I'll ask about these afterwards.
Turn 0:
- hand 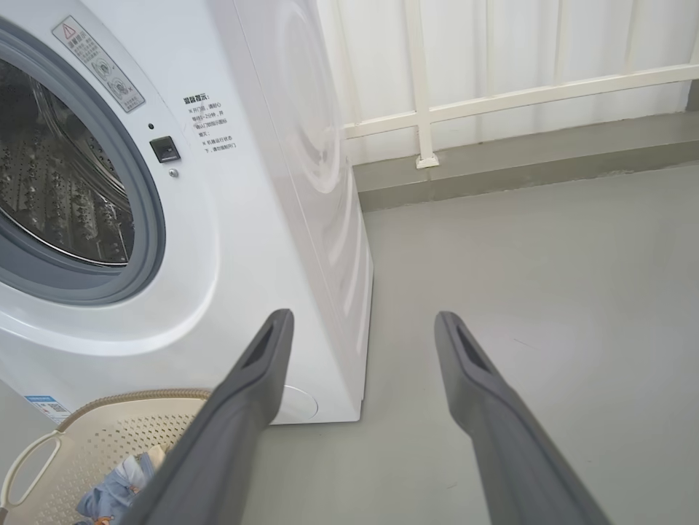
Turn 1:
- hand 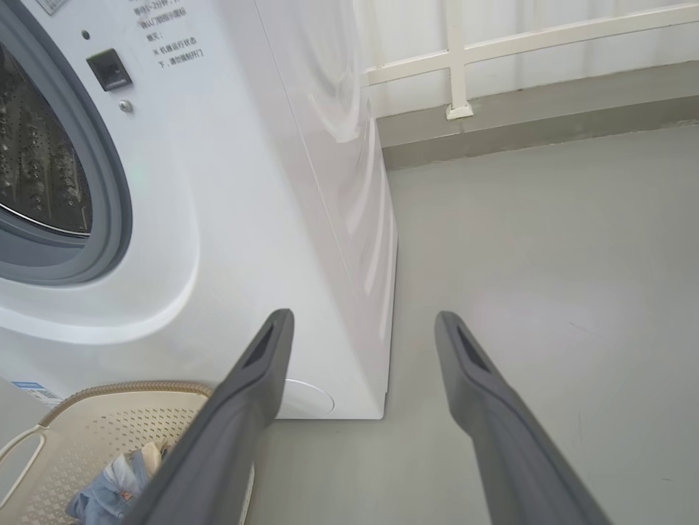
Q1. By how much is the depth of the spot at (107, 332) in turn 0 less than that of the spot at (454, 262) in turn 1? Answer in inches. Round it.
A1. 7 inches

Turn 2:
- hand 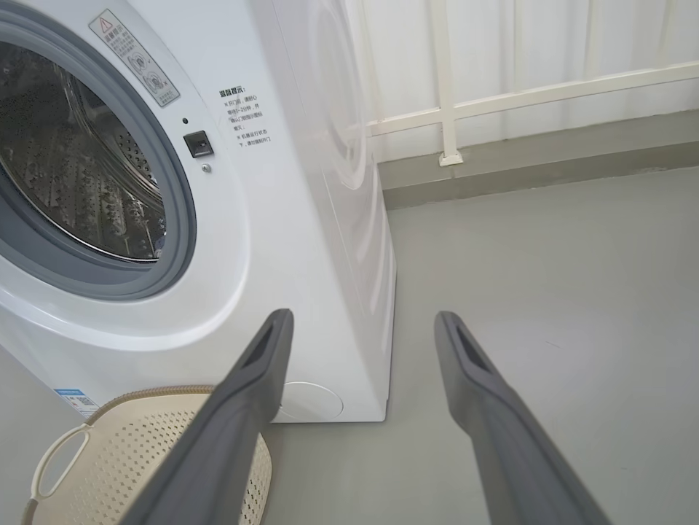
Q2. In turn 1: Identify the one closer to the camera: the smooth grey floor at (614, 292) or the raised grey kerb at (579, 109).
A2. the smooth grey floor

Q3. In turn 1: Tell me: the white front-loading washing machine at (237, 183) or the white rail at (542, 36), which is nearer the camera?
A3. the white front-loading washing machine

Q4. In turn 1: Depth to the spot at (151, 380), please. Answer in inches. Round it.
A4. 18 inches

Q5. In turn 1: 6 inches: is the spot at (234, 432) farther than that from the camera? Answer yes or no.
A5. no

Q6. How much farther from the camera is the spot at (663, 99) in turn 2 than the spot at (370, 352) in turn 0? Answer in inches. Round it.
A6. 15 inches

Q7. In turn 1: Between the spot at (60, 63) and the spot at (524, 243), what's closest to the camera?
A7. the spot at (60, 63)

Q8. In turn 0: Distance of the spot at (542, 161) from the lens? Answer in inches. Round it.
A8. 40 inches

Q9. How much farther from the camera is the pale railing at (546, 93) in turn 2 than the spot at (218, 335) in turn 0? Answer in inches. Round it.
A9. 22 inches

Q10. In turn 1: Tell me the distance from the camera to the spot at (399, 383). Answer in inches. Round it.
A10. 20 inches

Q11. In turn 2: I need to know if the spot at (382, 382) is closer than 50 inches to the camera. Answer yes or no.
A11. yes

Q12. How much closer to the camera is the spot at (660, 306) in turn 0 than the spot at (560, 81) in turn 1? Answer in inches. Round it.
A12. 17 inches

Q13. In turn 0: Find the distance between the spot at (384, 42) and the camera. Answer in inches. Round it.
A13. 40 inches

